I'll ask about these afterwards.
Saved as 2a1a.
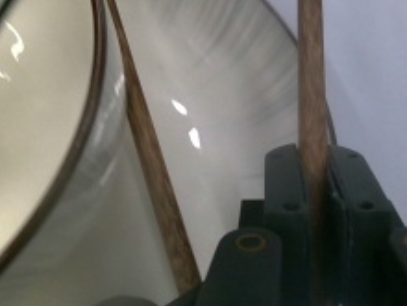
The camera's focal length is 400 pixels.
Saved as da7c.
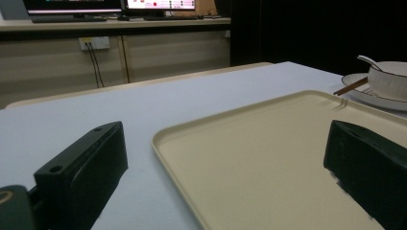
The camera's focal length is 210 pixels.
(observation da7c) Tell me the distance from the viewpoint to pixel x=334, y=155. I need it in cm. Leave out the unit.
8.5

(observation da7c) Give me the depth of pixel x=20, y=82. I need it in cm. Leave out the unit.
118.3

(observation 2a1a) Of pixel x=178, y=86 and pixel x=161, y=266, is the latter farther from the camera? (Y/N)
N.

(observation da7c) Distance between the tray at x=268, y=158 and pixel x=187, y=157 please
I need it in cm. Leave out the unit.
10.3

